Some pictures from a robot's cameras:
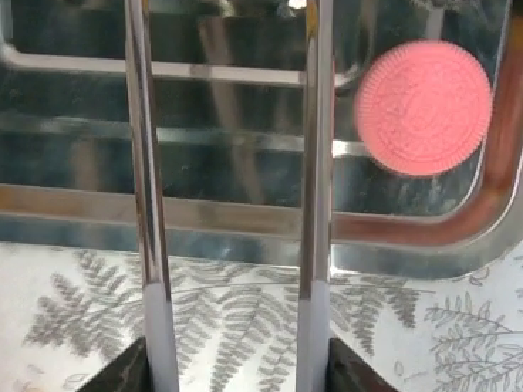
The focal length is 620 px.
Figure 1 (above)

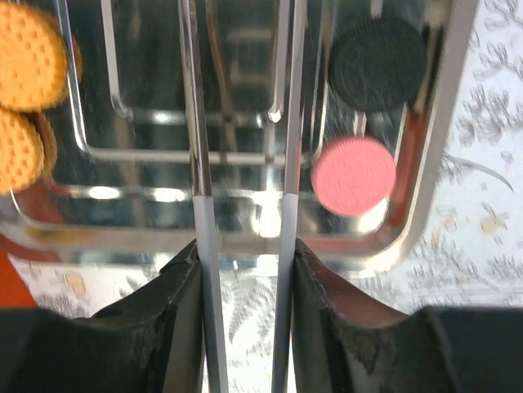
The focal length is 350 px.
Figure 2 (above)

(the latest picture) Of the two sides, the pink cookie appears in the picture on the right.
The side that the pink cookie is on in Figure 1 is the right.
